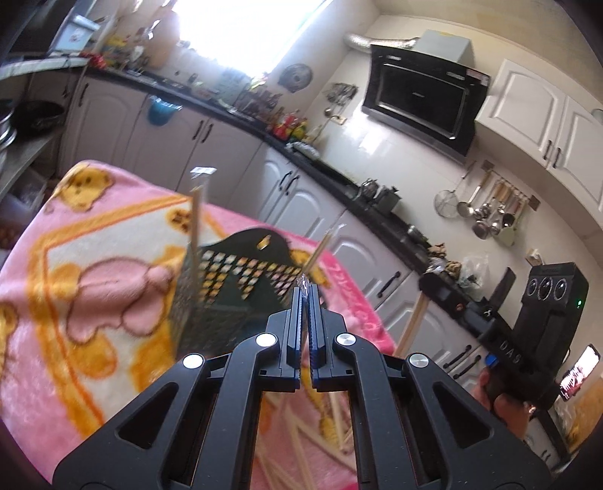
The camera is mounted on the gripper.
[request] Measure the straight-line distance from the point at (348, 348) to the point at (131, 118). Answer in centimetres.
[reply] 137.6 cm or so.
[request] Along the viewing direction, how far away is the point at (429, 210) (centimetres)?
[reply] 123.3 cm, roughly.
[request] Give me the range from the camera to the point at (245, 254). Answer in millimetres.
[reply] The camera is 269 mm from the point at (245, 254).
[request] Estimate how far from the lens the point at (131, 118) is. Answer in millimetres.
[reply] 854 mm or so.
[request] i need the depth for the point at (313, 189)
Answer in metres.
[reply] Depth: 1.121 m.
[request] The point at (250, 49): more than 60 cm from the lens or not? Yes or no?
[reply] yes
